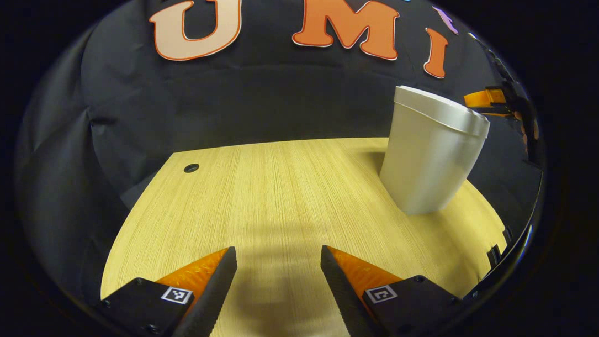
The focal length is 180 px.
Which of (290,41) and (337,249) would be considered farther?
(290,41)

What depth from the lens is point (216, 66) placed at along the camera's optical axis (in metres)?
0.314

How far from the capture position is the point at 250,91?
380 mm

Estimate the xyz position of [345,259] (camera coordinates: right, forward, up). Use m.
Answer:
(0.036, 0.110, -0.074)

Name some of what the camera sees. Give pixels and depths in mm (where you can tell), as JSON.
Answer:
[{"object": "bare worktop", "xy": [268, 193], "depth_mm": 326}, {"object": "bin", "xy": [430, 154]}]

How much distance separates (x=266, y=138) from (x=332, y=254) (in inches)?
15.88

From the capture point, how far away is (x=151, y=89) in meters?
0.287

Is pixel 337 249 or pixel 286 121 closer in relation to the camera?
pixel 337 249

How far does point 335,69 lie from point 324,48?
68 mm

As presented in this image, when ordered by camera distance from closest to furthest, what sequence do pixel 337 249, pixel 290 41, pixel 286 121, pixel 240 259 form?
pixel 337 249 < pixel 240 259 < pixel 290 41 < pixel 286 121

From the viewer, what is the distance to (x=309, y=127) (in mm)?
475

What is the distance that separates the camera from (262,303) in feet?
0.490

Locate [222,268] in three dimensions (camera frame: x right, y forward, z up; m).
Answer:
(-0.050, 0.094, -0.078)

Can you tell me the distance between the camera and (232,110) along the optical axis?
1.315 ft

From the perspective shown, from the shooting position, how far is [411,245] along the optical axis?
0.226 m

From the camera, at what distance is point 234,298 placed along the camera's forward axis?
15.0cm

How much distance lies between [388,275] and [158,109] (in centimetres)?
55.3

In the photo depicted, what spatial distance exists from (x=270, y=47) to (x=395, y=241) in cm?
50.3
